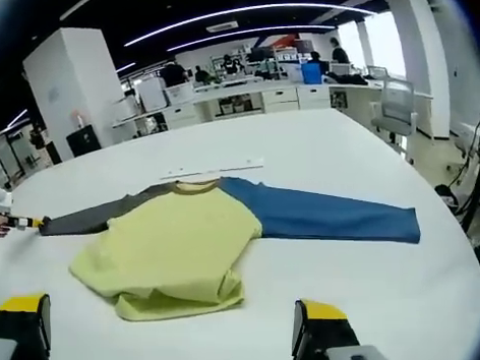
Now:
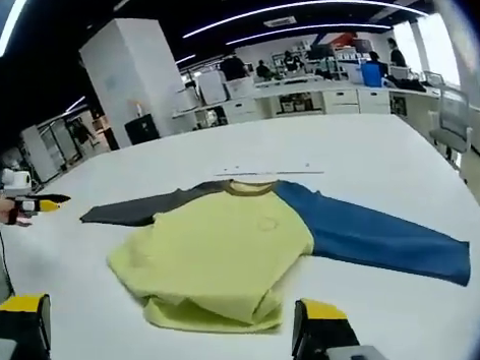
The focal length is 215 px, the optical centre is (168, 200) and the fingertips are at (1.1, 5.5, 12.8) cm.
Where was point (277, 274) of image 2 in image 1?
[233, 256]
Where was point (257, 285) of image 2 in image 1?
[217, 268]
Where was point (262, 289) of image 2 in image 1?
[222, 271]
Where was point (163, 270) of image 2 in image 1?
[127, 268]
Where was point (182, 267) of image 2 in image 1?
[144, 264]
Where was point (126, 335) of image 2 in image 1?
[103, 334]
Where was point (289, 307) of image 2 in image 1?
[249, 284]
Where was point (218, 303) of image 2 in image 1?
[184, 289]
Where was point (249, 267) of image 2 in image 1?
[206, 255]
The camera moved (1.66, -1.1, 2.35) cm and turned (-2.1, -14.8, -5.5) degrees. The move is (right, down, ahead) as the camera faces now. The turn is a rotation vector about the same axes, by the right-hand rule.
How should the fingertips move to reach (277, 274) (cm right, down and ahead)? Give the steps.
Same point in image 1: (233, 256)
Lens distortion: too large to triangulate
Estimated depth ≈ 22.7 cm
Right of the camera ≈ 13.2 cm
Down from the camera ≈ 9.0 cm
From the fingertips = (right, down, depth) - fingertips = (13.2, 9.0, 22.7) - (1.1, 5.5, 12.8) = (12.1, 3.5, 9.9) cm
Would the fingertips close on that exact spot? no
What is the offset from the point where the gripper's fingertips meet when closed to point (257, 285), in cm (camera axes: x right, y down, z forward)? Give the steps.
Same point in image 1: (217, 268)
Lens distortion: too large to triangulate
Estimated depth ≈ 21.7 cm
Right of the camera ≈ 10.2 cm
Down from the camera ≈ 9.7 cm
From the fingertips = (right, down, depth) - fingertips = (10.2, 9.7, 21.7) - (1.1, 5.5, 12.8) = (9.1, 4.2, 8.9) cm
Would the fingertips close on that exact spot? no
